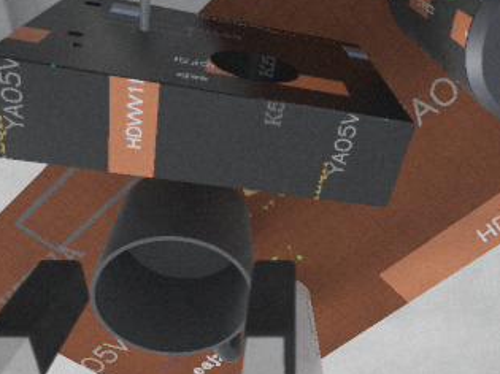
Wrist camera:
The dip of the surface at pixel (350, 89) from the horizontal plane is 90 degrees.
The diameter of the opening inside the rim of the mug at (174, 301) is 8.6 cm.
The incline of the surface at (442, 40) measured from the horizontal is 90 degrees.
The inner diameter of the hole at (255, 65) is 3.9 cm.
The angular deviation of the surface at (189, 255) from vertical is 90 degrees.
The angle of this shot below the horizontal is 59 degrees.
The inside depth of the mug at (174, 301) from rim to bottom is 6.7 cm.
